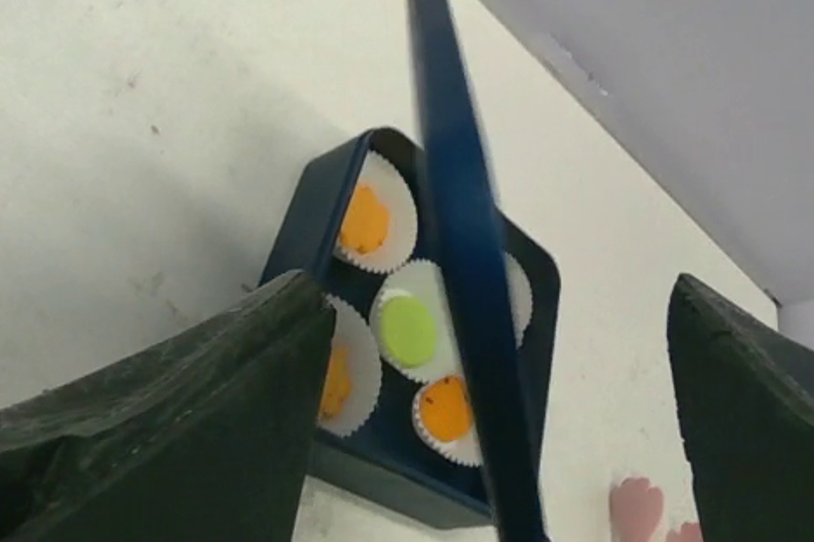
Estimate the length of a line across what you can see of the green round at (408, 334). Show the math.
Actual span ~ 4.3 cm
Opposite edges: (408, 296), (408, 366)
Apparent span = 366 - 296 = 70 px
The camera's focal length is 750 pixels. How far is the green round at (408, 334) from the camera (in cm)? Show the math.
Distance from the camera = focal length * actual span / apparent span = 750 * 4.3 / 70 = 46.1 cm
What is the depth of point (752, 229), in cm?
92.9
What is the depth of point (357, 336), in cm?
41.8
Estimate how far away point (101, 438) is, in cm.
7.1
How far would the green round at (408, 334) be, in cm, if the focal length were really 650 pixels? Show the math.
Distance from the camera = focal length * actual span / apparent span = 650 * 4.3 / 70 = 39.9 cm
